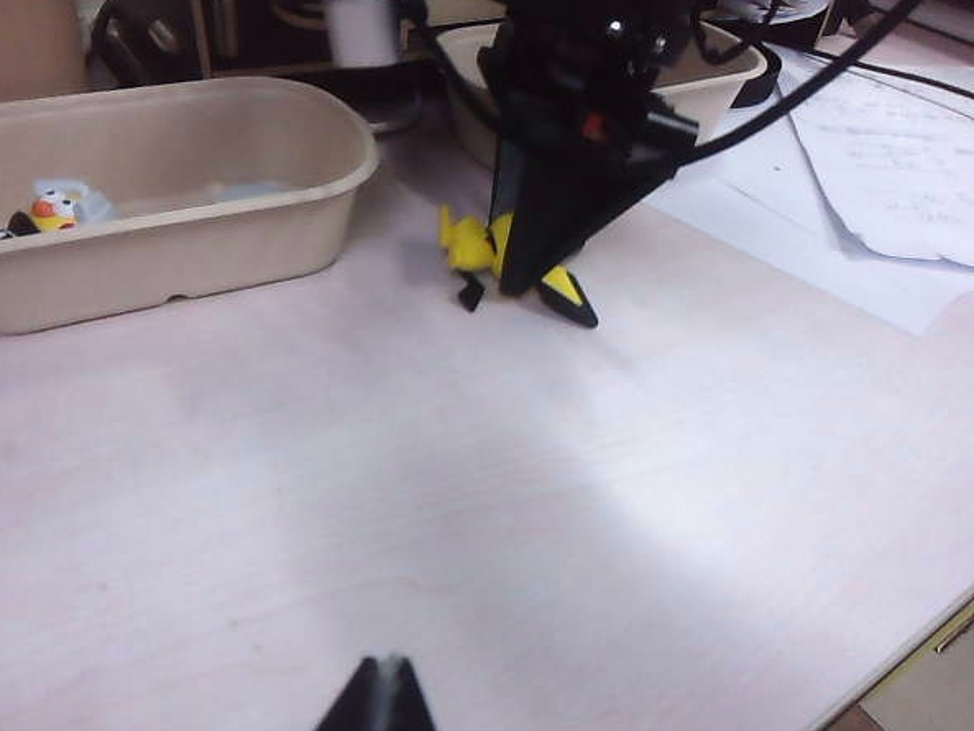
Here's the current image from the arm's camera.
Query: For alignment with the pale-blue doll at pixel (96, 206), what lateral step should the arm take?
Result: left: 13.7cm
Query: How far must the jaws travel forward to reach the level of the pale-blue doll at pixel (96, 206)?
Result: 22.6cm
